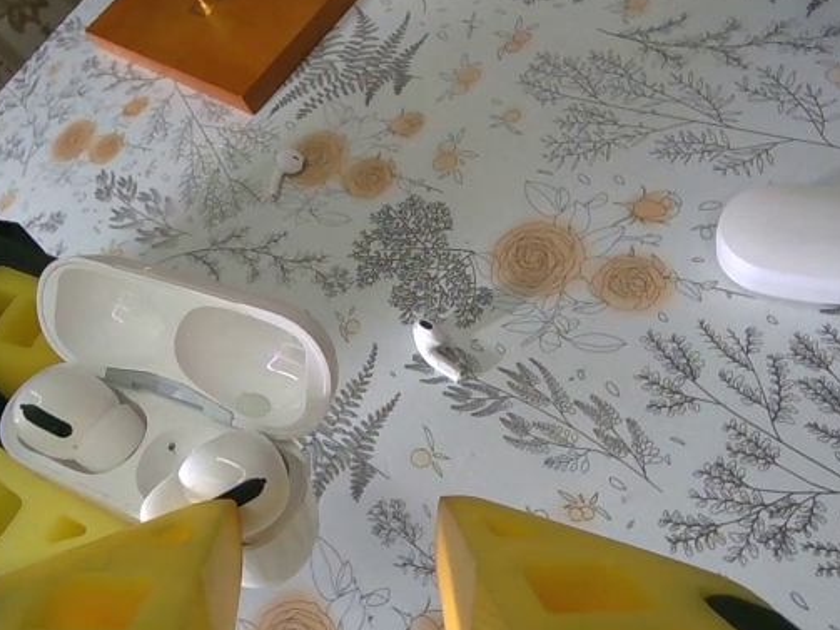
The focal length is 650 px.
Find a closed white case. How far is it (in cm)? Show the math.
Position in the image: (794, 241)
Opposite edges: (787, 186), (787, 299)
Size in the image = 299 − 186 = 113 px
Actual size ≈ 4.3 cm
Distance from the camera = focal length × actual size ÷ size in the image = 650 × 4.3 ÷ 113 = 24.7 cm
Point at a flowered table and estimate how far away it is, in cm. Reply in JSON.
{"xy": [593, 82], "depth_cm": 33.4}
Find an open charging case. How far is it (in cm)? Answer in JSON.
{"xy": [192, 358], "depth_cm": 11.1}
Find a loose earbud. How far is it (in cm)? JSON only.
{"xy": [435, 356], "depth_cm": 28.7}
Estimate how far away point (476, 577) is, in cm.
7.2
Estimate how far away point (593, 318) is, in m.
0.27
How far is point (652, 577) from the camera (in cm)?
6.7
